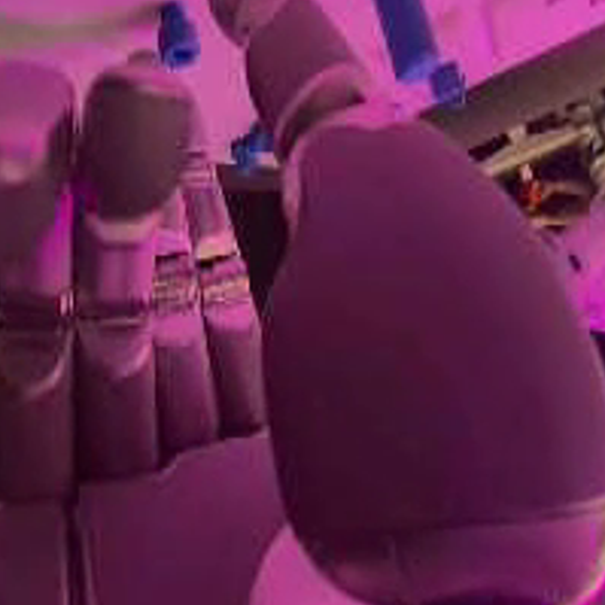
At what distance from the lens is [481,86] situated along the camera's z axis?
1.131 feet

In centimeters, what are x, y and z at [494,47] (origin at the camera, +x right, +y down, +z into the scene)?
(13.7, -13.7, 24.3)

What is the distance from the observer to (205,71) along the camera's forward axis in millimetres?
171

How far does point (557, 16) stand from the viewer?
0.711 ft

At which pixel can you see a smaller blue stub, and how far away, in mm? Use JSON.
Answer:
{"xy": [177, 31], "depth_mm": 110}

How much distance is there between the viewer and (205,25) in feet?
0.437

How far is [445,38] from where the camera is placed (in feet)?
0.694

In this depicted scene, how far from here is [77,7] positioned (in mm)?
101

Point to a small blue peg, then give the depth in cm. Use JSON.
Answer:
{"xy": [396, 13], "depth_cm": 11.0}

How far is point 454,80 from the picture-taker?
9.33 inches

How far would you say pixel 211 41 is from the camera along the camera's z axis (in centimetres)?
14.5
